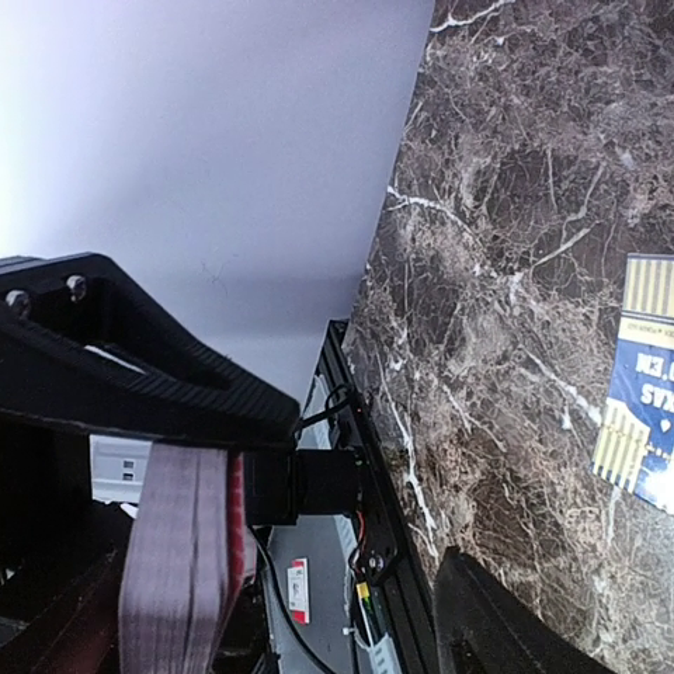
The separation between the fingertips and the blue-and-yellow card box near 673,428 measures 14.2 cm.
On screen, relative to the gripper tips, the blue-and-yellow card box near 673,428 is higher.
